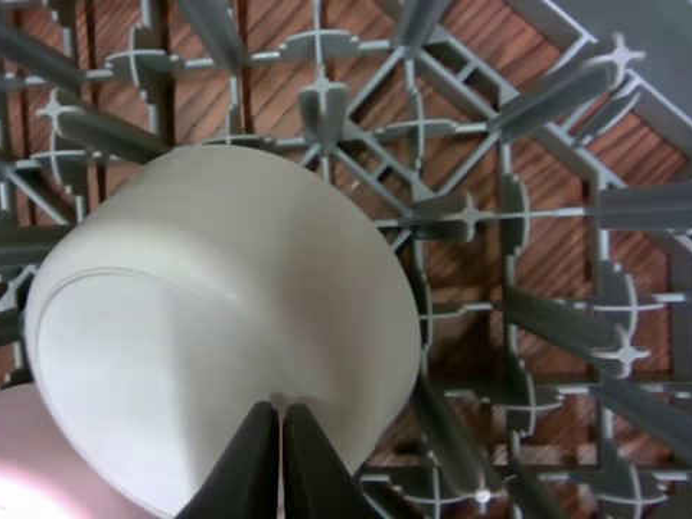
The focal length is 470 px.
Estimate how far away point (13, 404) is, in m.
0.169
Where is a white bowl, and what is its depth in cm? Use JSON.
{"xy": [219, 302], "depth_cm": 10.0}
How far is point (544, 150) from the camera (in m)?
0.194
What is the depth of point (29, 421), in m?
0.159
